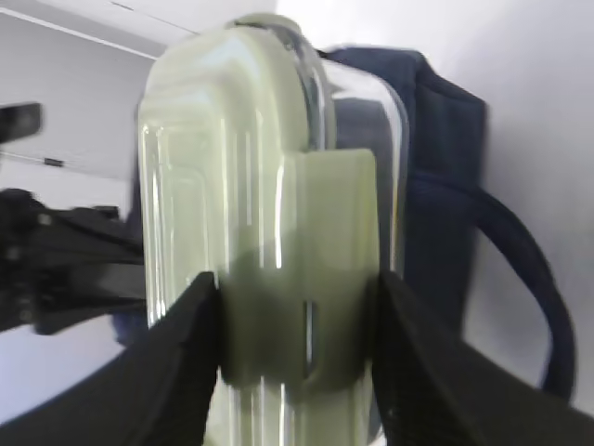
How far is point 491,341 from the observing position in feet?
0.963

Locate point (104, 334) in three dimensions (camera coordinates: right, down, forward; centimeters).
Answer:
(-53.8, 35.6, 126.8)

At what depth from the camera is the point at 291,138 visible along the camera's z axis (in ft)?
0.294

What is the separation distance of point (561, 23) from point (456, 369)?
0.297 metres

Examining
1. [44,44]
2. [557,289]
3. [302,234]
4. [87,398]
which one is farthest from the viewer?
[44,44]

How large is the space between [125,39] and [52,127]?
11.50 inches

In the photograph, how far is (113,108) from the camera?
1204mm

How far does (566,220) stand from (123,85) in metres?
1.174

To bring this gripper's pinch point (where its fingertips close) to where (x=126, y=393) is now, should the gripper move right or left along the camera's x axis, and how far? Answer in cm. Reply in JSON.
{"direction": "left", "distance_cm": 2.4}

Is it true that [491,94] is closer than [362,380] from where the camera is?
No

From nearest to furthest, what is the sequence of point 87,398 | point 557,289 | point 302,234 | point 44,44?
point 87,398, point 302,234, point 557,289, point 44,44

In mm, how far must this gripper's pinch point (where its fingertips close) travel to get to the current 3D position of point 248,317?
24

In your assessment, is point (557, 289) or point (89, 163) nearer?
point (557, 289)

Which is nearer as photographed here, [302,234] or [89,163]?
[302,234]

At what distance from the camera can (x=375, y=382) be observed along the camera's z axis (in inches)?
4.23

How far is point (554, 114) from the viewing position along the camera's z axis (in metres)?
0.285

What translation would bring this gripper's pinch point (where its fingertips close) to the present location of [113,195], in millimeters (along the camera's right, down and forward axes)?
(-493, -53, 1097)

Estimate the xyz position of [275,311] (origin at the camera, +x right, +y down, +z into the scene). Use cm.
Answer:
(-0.5, 2.2, 9.5)

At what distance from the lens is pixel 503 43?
13.02 inches

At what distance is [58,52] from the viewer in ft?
3.775

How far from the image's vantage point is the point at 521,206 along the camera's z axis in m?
0.292

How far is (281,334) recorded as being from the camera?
9.5cm

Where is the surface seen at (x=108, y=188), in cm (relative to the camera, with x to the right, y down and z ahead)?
(-50.6, -4.8, 121.3)

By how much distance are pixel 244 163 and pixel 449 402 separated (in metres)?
0.058

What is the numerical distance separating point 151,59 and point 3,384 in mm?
943

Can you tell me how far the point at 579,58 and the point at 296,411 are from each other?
0.281m

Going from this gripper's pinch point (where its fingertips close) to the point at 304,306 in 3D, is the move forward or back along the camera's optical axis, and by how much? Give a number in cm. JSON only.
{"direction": "back", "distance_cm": 2.9}
